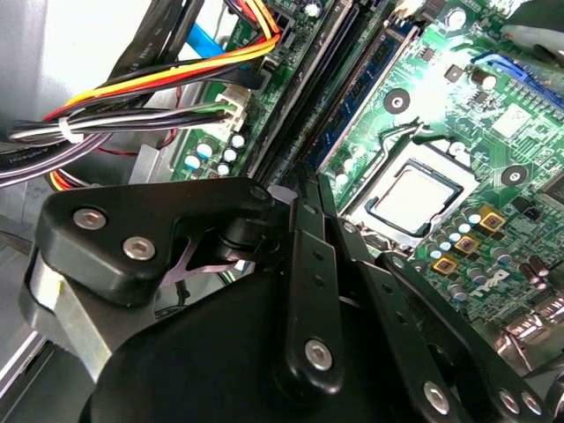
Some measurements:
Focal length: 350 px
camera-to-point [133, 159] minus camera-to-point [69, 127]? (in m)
0.084 metres.
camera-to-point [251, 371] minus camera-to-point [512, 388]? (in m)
-0.023 metres.
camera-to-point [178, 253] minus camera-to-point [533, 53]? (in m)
-0.024 metres.
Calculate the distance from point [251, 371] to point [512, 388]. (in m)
0.069 metres.
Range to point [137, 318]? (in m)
0.071 metres.
